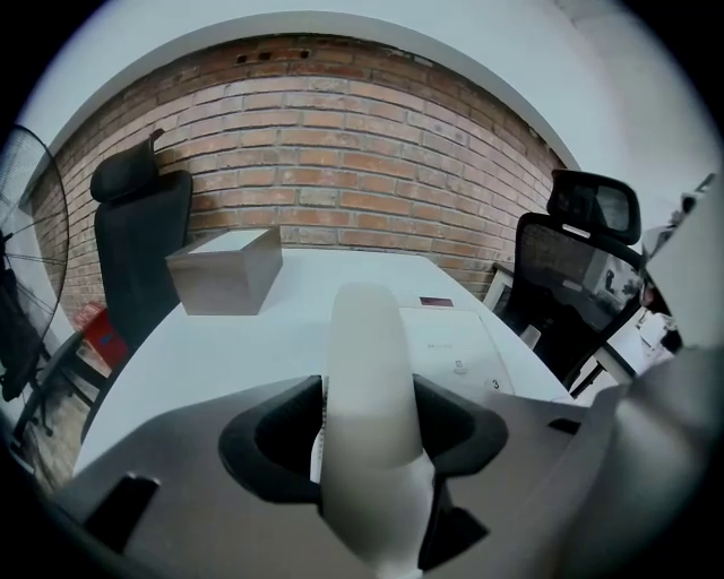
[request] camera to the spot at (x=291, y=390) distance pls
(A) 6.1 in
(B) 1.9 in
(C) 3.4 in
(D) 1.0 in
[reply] (C) 3.4 in
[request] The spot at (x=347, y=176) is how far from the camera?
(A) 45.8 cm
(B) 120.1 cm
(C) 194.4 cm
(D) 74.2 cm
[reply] (A) 45.8 cm
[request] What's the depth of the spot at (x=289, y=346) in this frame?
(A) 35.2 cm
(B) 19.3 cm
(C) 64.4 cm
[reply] (B) 19.3 cm
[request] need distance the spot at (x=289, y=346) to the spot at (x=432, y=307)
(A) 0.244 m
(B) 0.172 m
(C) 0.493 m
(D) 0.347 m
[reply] (B) 0.172 m
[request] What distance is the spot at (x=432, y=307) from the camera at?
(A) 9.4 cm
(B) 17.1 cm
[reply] (B) 17.1 cm
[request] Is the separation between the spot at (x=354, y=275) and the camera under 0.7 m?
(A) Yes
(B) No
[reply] (A) Yes
